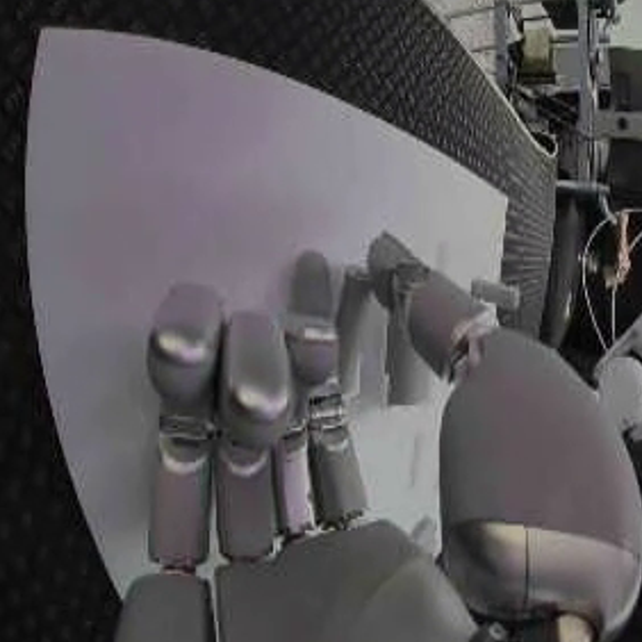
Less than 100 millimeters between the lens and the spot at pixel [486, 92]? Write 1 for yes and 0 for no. 0
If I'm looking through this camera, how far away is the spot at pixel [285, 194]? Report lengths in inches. 5.1 inches
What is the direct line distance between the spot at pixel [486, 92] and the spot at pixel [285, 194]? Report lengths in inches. 9.7 inches
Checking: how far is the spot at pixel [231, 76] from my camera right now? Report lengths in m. 0.105 meters
